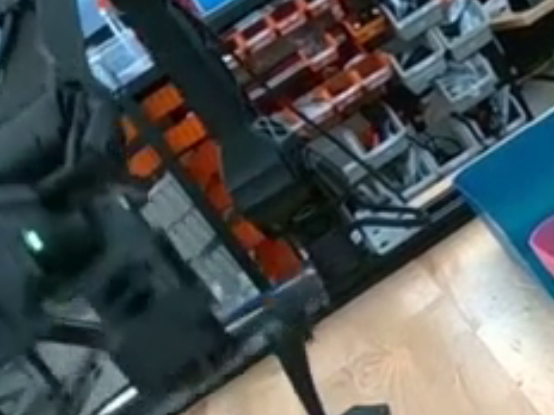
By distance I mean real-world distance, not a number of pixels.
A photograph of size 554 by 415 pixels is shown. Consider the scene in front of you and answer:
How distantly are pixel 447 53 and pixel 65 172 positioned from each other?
1.927 metres

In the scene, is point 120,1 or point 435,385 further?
point 120,1

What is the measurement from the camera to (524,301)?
1.665ft

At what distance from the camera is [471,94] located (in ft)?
7.437

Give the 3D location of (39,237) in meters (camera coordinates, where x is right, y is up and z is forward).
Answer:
(-0.119, -0.017, 0.423)

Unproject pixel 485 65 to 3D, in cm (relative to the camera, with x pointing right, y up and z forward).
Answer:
(62.9, 42.6, 228.8)

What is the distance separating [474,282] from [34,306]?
325mm

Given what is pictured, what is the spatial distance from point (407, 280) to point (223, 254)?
2216 millimetres

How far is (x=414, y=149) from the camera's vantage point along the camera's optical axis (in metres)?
2.337

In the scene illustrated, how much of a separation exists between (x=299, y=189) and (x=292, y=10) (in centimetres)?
173.4

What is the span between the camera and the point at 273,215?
0.705m

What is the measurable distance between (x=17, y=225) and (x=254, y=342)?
0.480ft

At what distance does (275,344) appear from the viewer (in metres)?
0.466

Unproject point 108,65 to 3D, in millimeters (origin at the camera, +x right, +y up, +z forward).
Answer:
(-546, 470, 2813)

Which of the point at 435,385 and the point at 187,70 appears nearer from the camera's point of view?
the point at 435,385

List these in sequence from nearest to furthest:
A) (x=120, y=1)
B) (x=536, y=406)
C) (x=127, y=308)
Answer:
(x=536, y=406)
(x=127, y=308)
(x=120, y=1)

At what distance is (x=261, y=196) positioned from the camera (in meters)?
0.696

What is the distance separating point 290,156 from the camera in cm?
69.9

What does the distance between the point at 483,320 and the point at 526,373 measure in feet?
0.310

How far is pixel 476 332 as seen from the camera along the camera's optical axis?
0.513 metres

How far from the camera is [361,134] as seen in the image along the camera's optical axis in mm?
2362

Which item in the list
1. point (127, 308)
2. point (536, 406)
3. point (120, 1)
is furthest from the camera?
point (120, 1)
